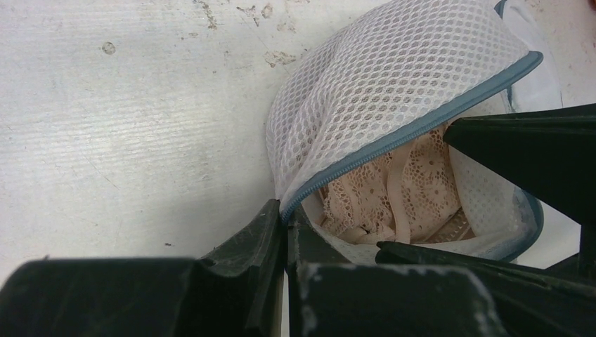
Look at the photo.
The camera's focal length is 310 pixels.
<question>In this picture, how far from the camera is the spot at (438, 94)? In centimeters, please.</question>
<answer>It's roughly 11.4 centimeters from the lens.</answer>
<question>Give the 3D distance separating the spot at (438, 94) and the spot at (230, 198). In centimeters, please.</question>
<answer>Roughly 13.1 centimeters in a straight line.</answer>
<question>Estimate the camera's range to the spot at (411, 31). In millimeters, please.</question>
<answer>That's 130 millimeters.</answer>
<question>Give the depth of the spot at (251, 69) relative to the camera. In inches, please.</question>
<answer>Its depth is about 7.8 inches.</answer>
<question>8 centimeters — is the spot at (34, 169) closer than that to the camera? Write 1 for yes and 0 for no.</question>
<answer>0</answer>
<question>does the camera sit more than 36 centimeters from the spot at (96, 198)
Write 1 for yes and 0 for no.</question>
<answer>0</answer>
